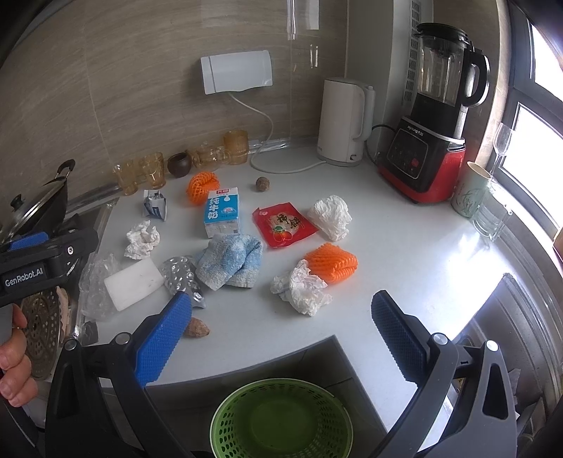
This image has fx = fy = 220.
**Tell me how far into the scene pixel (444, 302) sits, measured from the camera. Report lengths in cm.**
28.3 centimeters

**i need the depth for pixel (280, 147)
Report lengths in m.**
0.677 meters

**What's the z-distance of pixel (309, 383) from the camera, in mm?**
337 millimeters

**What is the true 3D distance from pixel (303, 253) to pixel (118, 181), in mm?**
548 millimeters

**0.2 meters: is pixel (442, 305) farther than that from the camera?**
yes

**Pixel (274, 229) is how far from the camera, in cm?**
40.1 centimeters

